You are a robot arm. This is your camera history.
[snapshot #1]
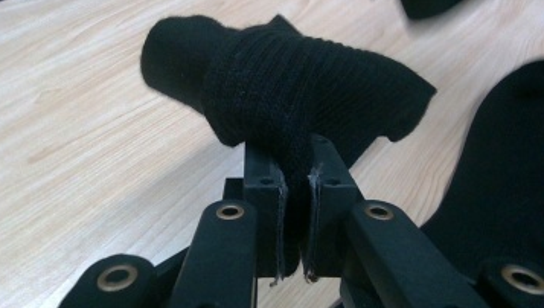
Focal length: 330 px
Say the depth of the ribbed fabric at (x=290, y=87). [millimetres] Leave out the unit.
98
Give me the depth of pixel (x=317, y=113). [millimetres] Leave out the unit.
115
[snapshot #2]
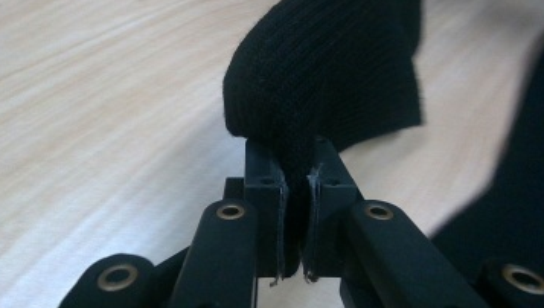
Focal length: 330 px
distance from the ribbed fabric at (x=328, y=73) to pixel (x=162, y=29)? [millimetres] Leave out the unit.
139
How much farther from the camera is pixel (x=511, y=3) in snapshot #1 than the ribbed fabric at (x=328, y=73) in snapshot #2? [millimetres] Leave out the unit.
267
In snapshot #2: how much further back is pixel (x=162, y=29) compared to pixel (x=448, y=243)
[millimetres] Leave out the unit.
54
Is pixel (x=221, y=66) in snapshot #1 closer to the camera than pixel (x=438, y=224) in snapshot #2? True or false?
true
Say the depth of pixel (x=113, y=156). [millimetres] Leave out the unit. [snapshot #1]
224
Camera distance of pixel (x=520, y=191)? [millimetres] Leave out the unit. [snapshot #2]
157
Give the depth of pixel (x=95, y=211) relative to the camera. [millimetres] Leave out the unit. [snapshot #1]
198
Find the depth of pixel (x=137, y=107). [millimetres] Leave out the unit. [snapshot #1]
254
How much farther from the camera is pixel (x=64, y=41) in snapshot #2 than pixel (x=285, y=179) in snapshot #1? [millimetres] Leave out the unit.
97
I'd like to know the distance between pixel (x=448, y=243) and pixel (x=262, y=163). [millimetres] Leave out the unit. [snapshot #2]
100
